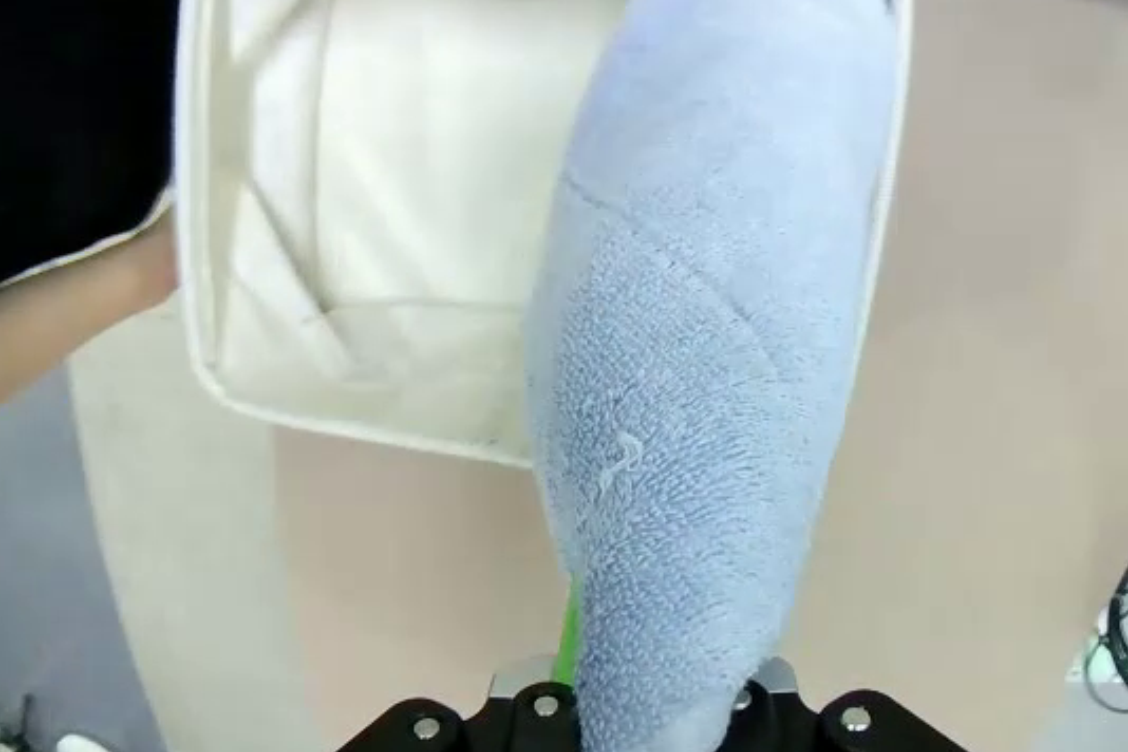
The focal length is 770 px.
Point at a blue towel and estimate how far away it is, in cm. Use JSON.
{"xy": [693, 324], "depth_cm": 12.9}
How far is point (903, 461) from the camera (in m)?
0.439
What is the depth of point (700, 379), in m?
0.126
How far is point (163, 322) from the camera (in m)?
1.378
